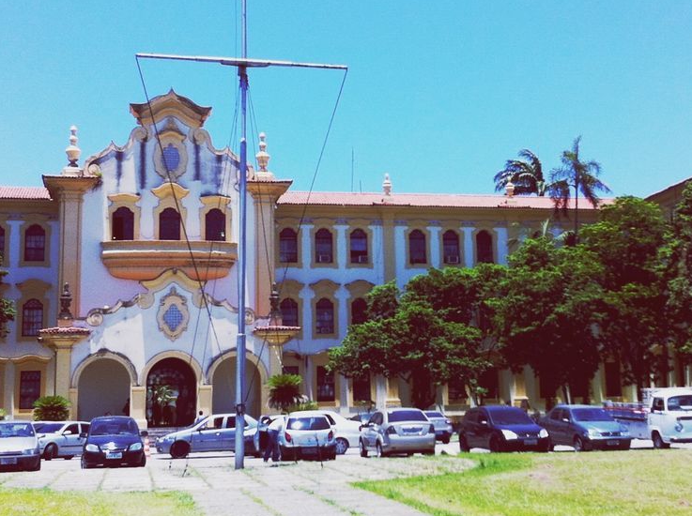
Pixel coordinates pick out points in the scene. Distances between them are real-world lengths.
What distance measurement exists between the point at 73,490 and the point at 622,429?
15.2m

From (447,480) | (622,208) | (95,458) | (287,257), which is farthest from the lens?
(287,257)

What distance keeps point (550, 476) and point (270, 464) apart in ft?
30.5

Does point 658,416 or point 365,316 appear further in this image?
point 365,316

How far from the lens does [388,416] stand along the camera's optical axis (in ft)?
92.8

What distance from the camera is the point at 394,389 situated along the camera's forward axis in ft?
162

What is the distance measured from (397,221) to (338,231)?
320 cm

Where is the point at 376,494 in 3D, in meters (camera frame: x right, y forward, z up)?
(0.49, 16.12, -3.79)

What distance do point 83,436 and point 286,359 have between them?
58.0 ft

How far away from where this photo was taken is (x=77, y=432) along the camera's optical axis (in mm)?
34112

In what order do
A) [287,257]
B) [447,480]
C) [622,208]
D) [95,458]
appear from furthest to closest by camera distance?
[287,257]
[622,208]
[95,458]
[447,480]

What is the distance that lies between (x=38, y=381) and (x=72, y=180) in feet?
32.0

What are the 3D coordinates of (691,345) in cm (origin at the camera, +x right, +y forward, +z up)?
(1268, 3627, -322)

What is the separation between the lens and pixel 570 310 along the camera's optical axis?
4029 centimetres

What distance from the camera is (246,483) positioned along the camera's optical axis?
19411 mm

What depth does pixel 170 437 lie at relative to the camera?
32.2 metres

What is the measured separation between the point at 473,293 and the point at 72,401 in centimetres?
1819

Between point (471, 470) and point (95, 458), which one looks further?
point (95, 458)

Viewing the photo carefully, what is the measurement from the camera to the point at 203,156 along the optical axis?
47179mm

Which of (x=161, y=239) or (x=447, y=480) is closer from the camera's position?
(x=447, y=480)

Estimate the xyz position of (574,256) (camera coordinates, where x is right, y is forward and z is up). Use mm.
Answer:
(9761, 42338, 58)

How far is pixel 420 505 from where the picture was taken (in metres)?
14.2

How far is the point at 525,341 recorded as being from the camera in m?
42.4
